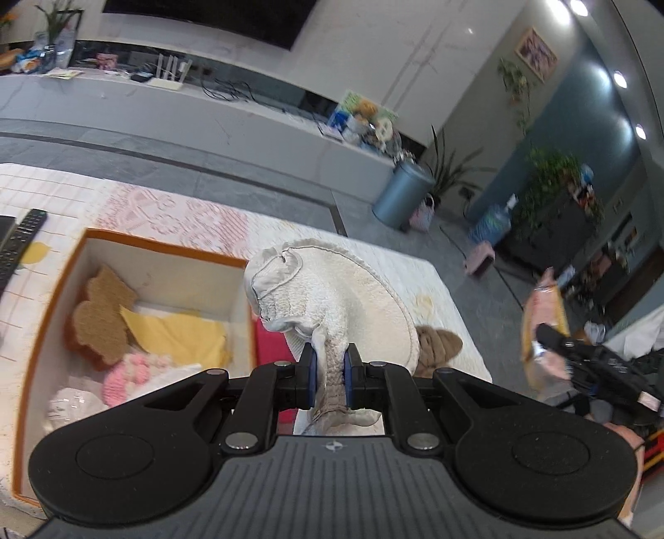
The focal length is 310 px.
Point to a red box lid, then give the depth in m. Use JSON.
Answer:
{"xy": [269, 344], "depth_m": 0.285}

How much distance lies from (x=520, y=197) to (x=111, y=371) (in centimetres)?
307.8

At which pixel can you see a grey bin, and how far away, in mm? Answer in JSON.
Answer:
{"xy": [400, 195], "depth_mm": 1789}

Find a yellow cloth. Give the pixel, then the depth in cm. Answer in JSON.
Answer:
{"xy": [178, 335], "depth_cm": 35.2}

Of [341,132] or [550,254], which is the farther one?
[550,254]

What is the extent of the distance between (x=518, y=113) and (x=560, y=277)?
2.090 metres

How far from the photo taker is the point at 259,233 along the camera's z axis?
0.588 m

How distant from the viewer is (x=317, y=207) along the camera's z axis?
1.654m

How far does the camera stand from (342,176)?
72.26 inches

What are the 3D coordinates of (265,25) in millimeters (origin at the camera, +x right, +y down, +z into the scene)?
(-355, -1326, 1206)

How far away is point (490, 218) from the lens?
2.453m

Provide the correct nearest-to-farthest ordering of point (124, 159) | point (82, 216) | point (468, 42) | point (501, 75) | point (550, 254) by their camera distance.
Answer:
point (82, 216)
point (124, 159)
point (468, 42)
point (501, 75)
point (550, 254)

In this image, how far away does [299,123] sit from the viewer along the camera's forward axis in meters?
1.623

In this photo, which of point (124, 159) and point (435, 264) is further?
point (435, 264)

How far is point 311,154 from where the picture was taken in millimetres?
1696

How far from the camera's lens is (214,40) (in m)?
1.266

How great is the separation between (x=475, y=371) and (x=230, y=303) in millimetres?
513

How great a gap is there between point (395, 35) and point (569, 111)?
5.788ft

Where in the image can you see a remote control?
(20,244)

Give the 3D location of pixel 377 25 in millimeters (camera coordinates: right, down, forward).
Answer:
(262, -1478, 1364)

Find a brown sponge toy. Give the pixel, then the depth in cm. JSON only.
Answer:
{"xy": [104, 323], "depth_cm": 26.3}

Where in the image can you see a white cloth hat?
(332, 307)

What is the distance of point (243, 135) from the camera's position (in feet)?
5.029
